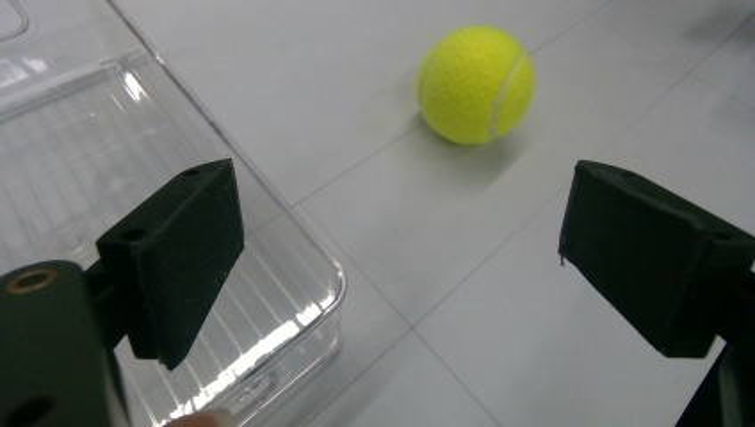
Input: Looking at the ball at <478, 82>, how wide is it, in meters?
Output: About 0.063 meters across.
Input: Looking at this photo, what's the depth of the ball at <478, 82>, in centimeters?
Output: The ball at <478, 82> sits about 19.9 centimeters away.
